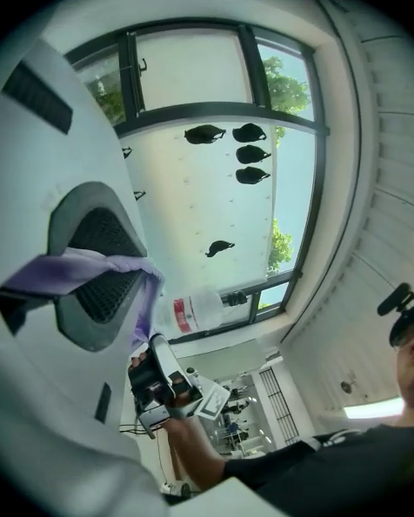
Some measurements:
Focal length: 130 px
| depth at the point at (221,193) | 92.3 centimetres |
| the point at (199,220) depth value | 101.9 centimetres |
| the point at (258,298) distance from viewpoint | 167.3 centimetres |
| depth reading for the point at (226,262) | 130.5 centimetres |
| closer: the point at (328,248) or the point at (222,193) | the point at (222,193) |
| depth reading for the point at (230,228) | 109.8 centimetres |
